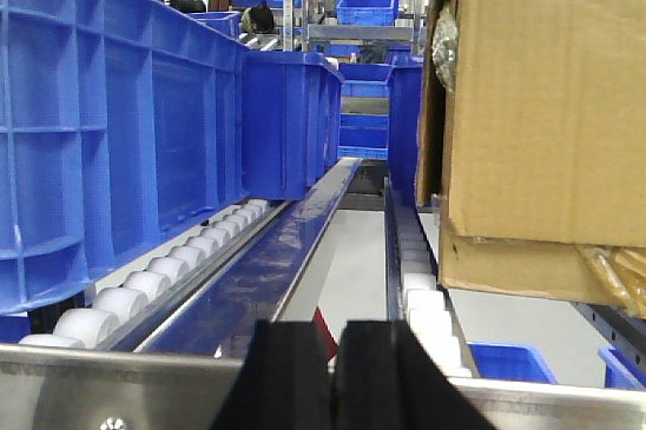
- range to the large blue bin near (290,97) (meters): 0.659
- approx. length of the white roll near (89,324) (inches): 1.0
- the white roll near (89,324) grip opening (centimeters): 1.7
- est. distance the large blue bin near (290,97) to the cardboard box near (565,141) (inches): 15.3
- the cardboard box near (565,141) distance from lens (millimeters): 323
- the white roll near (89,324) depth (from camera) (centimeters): 28.4
